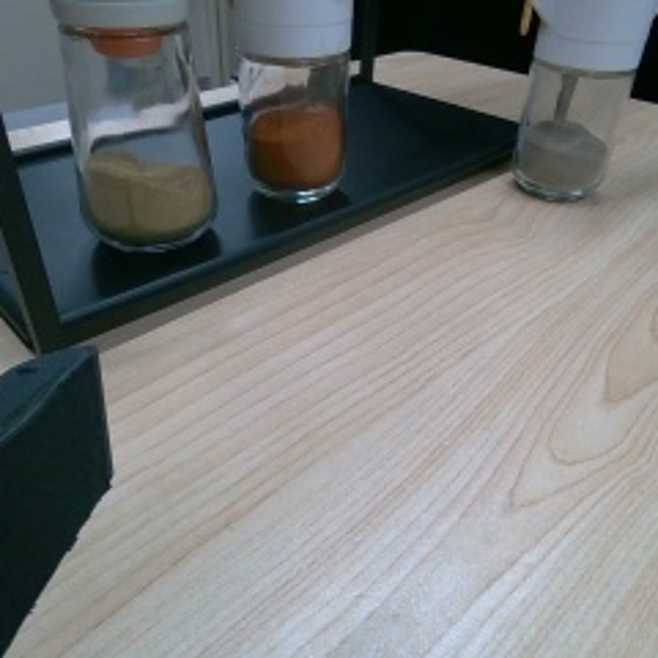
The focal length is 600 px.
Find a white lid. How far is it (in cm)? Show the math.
Pixel: (283, 28)
Opposite edges: (234, 28), (349, 28)
Size in pixels = 349 − 234 = 115 px
True size ≈ 5.8 cm
Depth = focal length × true size / size in pixels = 600 × 5.8 / 115 = 30.3 cm
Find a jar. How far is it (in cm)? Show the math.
Pixel: (135, 102)
Opposite edges: (72, 130), (200, 113)
Size in pixels = √((200 − 72)² + (130 − 113)²) = 129 px
True size ≈ 5.6 cm
Depth = focal length × true size / size in pixels = 600 × 5.6 / 129 = 26.0 cm
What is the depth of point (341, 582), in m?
0.167
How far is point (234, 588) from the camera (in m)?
0.165
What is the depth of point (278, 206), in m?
0.337
